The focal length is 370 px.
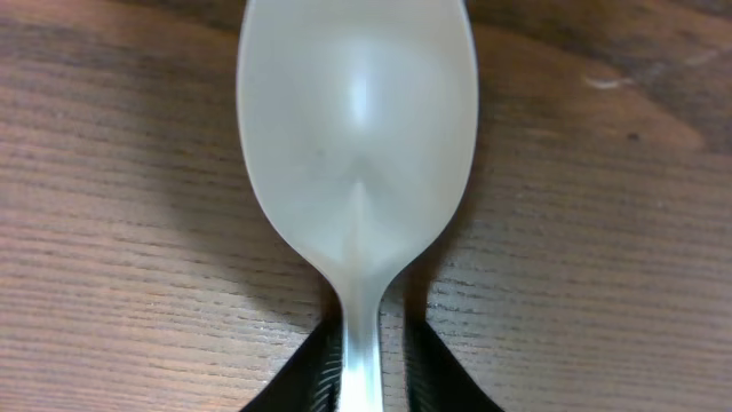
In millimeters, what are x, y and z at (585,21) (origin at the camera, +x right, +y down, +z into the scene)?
(37, -31, 62)

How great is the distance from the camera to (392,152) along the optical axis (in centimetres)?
6.5

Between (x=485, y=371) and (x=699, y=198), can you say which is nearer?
(x=699, y=198)

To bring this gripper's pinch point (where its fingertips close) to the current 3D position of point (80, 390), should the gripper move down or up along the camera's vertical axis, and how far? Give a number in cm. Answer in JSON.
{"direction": "down", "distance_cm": 1.9}

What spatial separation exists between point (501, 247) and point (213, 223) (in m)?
0.064

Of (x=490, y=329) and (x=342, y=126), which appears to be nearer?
(x=342, y=126)

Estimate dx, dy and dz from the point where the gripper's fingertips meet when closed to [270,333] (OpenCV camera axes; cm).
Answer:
(-2.4, -0.1, 0.0)

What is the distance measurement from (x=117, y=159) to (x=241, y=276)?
0.035 meters

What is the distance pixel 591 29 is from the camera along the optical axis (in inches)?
2.47

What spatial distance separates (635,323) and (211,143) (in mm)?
111

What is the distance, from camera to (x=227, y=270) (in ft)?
0.283

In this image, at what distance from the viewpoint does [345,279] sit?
78mm

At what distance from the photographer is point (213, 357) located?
100 millimetres

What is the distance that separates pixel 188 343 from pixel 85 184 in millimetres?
47

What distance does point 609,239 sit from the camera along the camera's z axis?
0.273ft

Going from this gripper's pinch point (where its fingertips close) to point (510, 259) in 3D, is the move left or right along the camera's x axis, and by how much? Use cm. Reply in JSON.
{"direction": "right", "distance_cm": 3.3}

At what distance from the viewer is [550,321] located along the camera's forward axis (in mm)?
94

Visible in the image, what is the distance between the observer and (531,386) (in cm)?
10.6

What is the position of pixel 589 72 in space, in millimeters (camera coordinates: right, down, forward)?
(40, -24, 66)

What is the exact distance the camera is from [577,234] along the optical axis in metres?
0.082

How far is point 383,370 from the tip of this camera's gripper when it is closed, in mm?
15

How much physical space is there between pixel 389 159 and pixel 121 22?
0.167ft

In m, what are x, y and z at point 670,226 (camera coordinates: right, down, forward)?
(0.067, 0.004, 0.081)

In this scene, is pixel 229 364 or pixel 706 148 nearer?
pixel 706 148

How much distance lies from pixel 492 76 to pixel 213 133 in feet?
0.174
